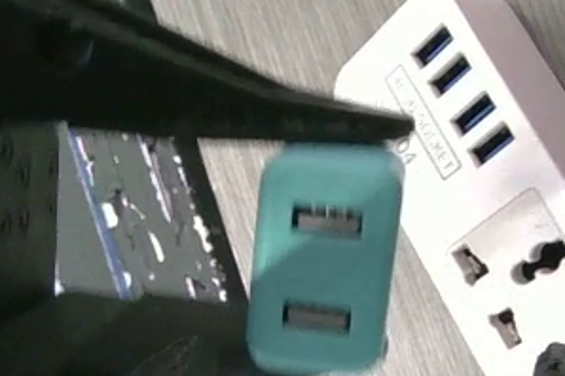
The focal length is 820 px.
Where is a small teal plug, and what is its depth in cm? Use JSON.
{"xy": [330, 185], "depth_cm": 14.5}
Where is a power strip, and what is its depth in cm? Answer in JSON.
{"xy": [543, 255], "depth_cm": 20.9}
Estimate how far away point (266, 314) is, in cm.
14.9
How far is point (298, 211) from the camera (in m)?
0.146
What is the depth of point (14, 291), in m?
0.172
